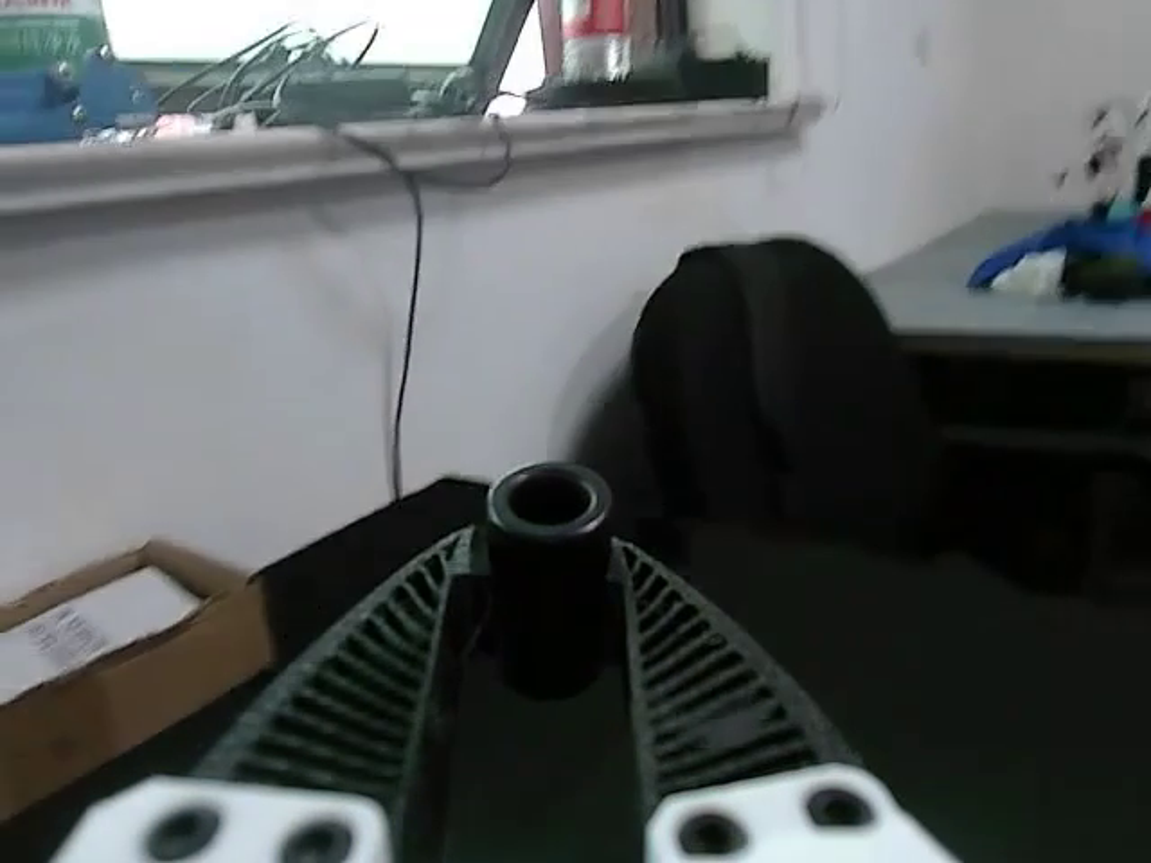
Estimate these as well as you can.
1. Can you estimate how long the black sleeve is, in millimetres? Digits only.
38
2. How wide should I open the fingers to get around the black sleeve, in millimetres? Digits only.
17
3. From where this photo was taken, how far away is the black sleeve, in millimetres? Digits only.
121
